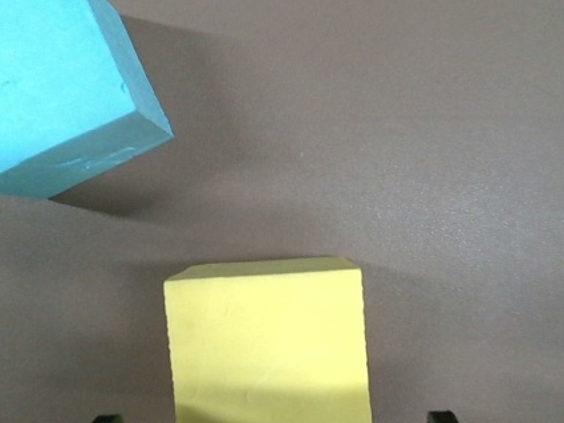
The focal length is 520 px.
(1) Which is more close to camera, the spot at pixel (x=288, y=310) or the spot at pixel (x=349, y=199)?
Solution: The spot at pixel (x=288, y=310).
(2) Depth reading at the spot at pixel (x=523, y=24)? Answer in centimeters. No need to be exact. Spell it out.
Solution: Twenty-two centimetres.
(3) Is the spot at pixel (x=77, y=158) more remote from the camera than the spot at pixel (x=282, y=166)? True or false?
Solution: False.
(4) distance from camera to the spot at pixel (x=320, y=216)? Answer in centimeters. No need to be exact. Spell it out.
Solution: Twenty-two centimetres.
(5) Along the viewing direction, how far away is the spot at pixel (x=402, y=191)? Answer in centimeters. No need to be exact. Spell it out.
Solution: Twenty-two centimetres.
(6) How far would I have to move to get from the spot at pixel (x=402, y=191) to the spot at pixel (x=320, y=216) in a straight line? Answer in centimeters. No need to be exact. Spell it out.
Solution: Four centimetres.
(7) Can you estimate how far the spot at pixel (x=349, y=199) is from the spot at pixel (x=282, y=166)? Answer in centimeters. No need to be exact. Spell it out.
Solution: Three centimetres.
